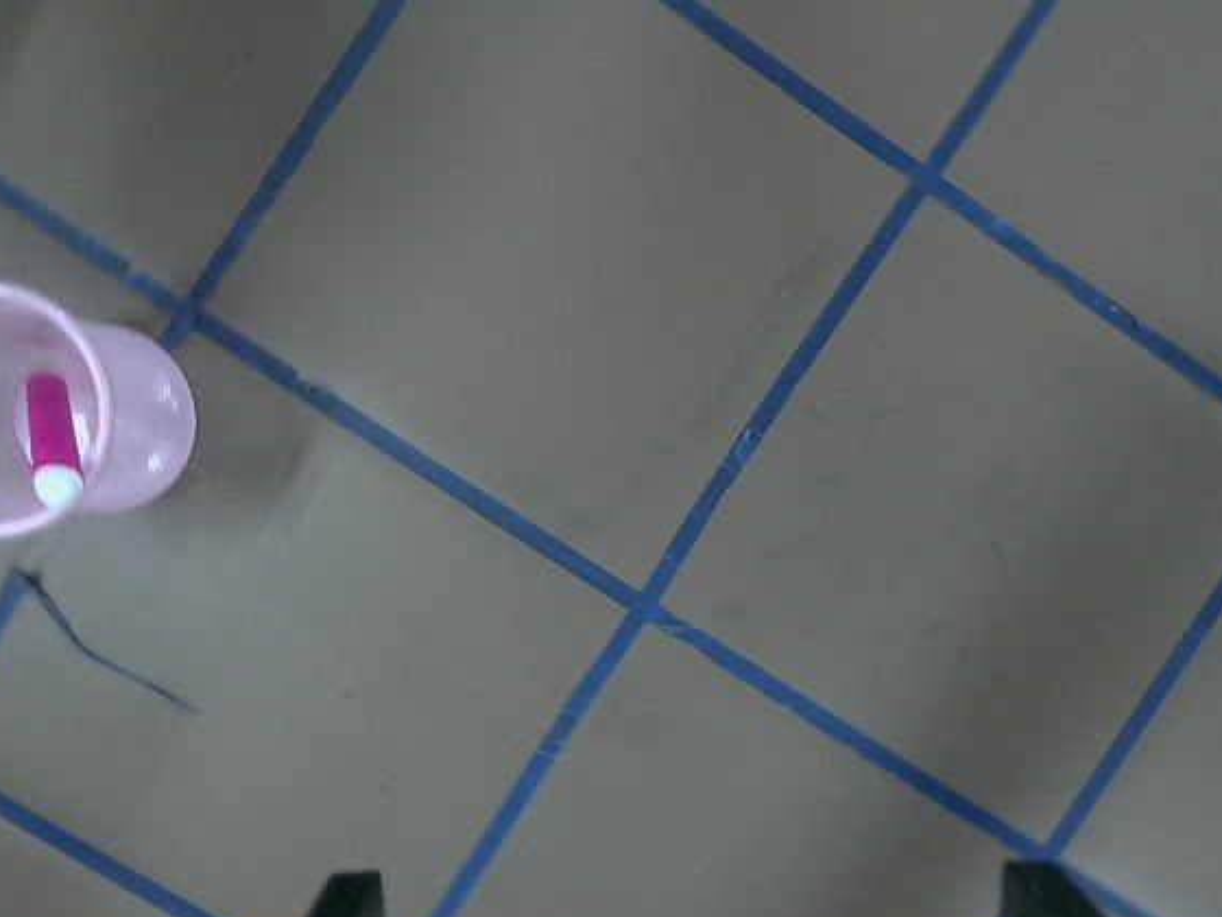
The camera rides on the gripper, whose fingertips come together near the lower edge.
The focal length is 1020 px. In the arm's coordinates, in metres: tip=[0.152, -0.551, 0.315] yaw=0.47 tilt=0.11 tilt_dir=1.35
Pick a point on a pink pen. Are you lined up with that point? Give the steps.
Pink pen: pixel (55, 459)
Where the gripper would land: (592, 628)
Gap right in the image: about -0.193 m
Gap up in the image: about 0.080 m
Image right, in the arm's axes = (cos(yaw), sin(yaw)) = (cos(0.47), sin(0.47)) = (0.892, 0.453)
Image up, in the arm's axes = (-sin(yaw), cos(yaw)) = (-0.453, 0.892)
Move = gap right * image right + gap up * image up = -0.193 * (0.892, 0.453) + 0.080 * (-0.453, 0.892) = (-0.208, -0.016) m
New position = tip + move = (0.152, -0.551) + (-0.208, -0.016) = (-0.056, -0.567) m
Distance to move = sqrt((-0.208)^2 + (-0.016)^2) = 0.209 m
Lined up (within 0.02 m)? 0.209 >= 0.02, so no
